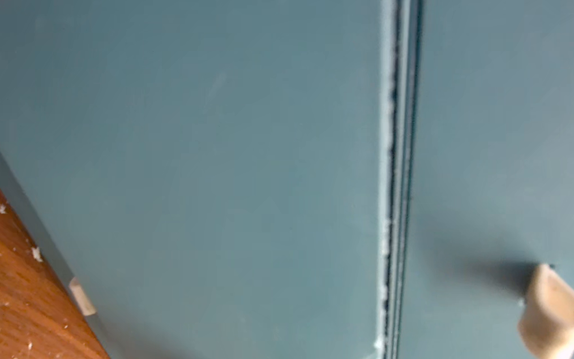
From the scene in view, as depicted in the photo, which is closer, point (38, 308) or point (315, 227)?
point (315, 227)

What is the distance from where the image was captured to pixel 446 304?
0.100 m

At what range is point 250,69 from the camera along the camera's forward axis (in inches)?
2.61

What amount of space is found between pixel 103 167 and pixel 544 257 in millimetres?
95

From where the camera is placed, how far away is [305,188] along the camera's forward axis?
0.074 meters

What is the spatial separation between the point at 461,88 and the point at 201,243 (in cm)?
5.6

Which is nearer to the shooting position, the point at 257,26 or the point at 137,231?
the point at 257,26

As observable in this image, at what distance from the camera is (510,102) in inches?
2.92

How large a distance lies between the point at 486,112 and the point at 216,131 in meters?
0.046

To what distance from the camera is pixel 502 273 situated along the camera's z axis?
3.58 inches

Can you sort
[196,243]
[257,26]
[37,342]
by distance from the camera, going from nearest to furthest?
[257,26], [196,243], [37,342]

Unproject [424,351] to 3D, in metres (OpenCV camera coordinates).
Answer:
(0.040, 0.048, 0.115)

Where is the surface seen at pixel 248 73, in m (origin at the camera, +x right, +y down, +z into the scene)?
(-0.007, -0.016, 0.067)

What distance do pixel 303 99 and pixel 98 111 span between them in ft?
0.133

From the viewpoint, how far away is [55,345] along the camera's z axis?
16.4 cm

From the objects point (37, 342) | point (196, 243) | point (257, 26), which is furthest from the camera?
point (37, 342)

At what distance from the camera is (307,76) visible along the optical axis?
66 millimetres

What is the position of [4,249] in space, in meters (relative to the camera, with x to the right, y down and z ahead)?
(-0.122, 0.027, 0.143)

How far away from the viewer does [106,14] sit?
67 mm

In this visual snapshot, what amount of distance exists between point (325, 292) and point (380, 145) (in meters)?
0.032

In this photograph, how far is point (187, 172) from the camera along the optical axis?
0.250 feet

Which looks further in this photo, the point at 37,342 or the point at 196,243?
the point at 37,342
